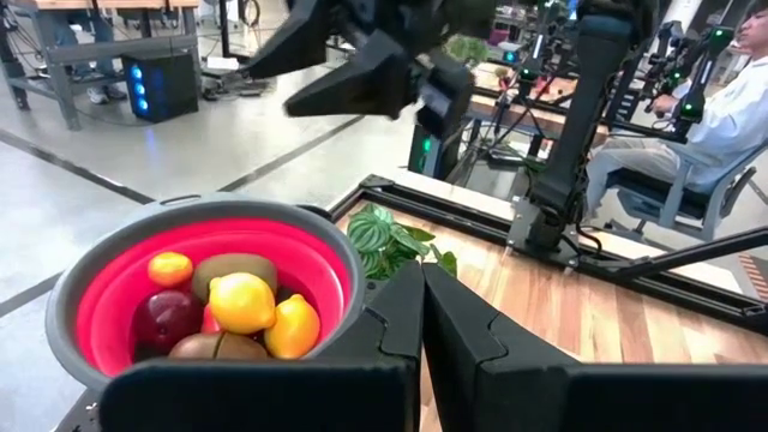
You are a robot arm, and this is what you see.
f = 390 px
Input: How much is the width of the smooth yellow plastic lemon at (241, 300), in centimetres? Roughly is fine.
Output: About 4 cm.
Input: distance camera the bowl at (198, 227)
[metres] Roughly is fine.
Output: Maybe 0.34 m.
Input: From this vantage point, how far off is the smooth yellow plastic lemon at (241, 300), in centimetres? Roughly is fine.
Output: Approximately 27 cm.
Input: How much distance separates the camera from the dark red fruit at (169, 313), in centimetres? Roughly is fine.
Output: It's roughly 28 cm from the lens.
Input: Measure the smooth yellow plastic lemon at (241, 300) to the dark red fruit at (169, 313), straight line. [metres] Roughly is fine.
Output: The distance is about 0.06 m.
